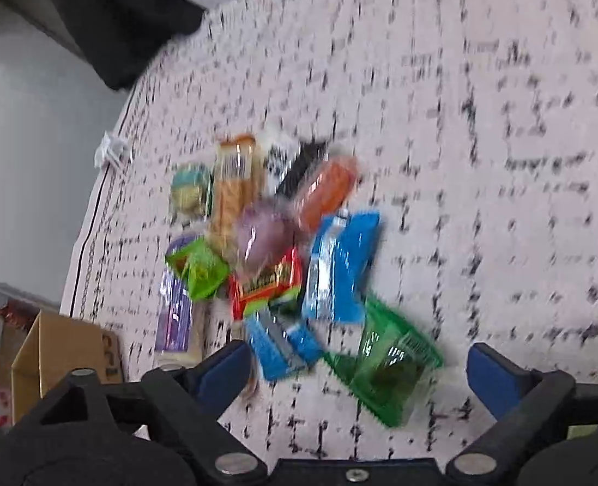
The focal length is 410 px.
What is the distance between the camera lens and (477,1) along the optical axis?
0.852ft

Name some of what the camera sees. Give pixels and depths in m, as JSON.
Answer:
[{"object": "green packet", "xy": [390, 370], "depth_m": 0.185}]

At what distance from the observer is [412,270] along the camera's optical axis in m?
0.22

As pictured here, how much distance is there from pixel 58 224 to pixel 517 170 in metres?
1.54

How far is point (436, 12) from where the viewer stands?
11.01 inches

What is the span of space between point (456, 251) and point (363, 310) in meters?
0.06

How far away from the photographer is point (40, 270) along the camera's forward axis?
1.28 meters

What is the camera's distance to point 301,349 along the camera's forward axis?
237 mm

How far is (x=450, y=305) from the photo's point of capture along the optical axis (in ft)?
0.67

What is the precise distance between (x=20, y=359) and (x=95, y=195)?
0.28m

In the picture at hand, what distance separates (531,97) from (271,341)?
222 mm

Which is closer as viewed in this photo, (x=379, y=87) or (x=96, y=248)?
(x=379, y=87)

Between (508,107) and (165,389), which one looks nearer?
(165,389)

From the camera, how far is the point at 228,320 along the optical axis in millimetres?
310

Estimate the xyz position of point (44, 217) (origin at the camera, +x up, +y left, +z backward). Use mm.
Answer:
(95, 955, -1299)

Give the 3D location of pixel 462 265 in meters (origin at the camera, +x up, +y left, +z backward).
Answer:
(-0.012, -0.088, -0.208)

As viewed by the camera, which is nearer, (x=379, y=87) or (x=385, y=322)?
(x=385, y=322)

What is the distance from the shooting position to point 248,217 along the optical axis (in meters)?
0.28
